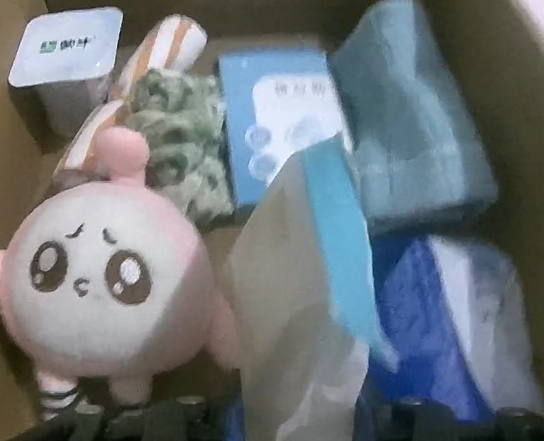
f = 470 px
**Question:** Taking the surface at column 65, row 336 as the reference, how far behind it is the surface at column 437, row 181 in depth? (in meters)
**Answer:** 0.045

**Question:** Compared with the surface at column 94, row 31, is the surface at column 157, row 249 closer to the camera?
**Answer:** yes

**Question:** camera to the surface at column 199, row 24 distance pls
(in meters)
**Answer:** 0.315

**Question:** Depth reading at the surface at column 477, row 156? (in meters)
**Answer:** 0.218

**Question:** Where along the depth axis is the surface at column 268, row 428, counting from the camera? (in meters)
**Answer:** 0.116

